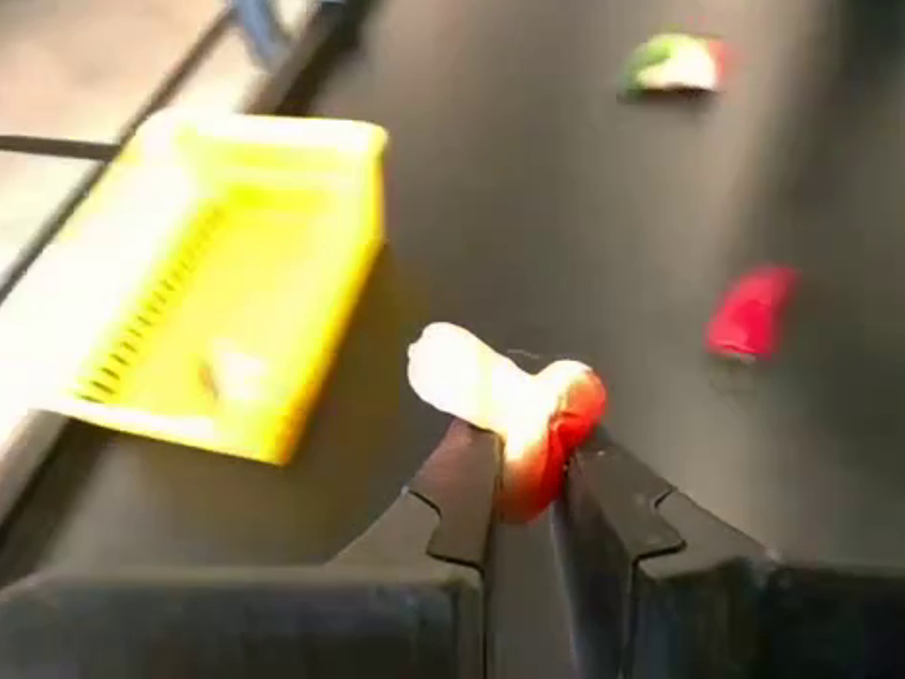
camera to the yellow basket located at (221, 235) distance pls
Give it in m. 0.320m
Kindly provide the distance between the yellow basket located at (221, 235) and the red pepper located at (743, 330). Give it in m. 0.250m
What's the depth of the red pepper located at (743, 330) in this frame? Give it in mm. 243mm
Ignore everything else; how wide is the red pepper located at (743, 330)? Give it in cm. 2.2cm
